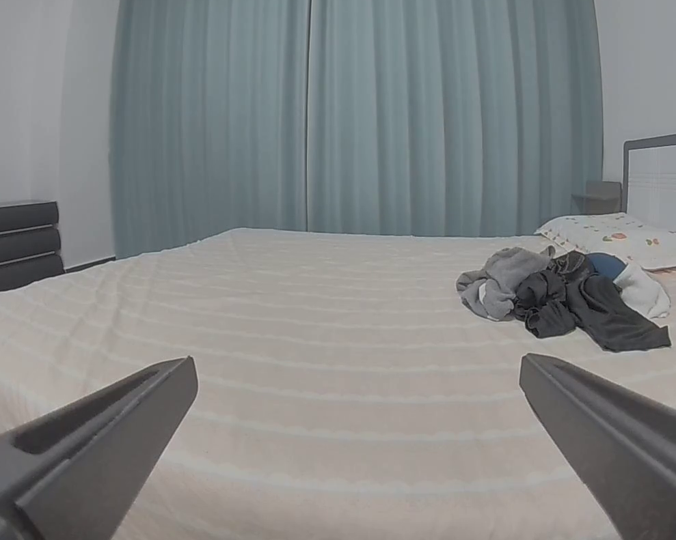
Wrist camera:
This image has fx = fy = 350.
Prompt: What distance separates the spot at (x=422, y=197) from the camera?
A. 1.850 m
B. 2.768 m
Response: A. 1.850 m

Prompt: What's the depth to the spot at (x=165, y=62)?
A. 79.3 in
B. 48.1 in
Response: A. 79.3 in

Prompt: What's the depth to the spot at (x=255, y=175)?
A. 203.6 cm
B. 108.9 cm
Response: A. 203.6 cm

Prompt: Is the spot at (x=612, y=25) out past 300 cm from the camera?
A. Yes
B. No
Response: B. No

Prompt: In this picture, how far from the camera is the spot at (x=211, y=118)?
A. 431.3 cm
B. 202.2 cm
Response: B. 202.2 cm

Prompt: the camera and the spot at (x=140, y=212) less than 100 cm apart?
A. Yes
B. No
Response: B. No

